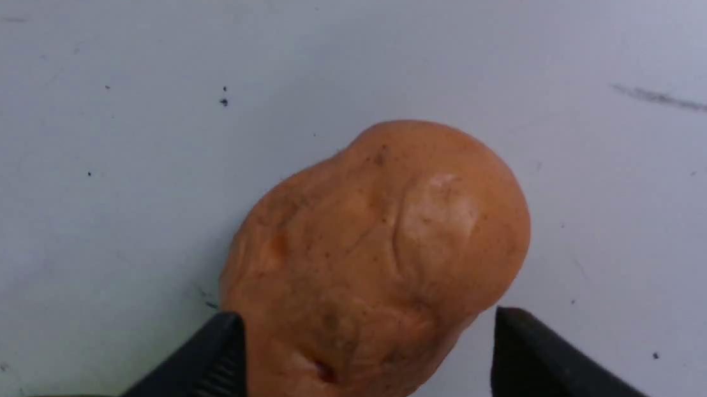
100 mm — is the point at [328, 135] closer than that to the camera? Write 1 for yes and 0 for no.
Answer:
0
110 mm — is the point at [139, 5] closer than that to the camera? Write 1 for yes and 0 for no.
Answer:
0
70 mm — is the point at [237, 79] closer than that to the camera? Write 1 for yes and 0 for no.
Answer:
0
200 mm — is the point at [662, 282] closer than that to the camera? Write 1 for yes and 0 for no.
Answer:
1
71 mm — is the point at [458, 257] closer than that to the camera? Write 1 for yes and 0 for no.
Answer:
0
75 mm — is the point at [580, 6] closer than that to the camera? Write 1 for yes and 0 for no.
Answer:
0
